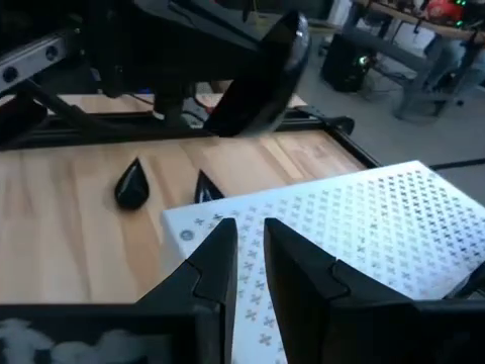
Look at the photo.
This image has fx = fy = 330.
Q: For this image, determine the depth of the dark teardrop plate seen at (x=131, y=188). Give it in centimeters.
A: Roughly 46.3 cm from the viewpoint.
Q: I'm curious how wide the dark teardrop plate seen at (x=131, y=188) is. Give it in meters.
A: Something like 0.056 m.
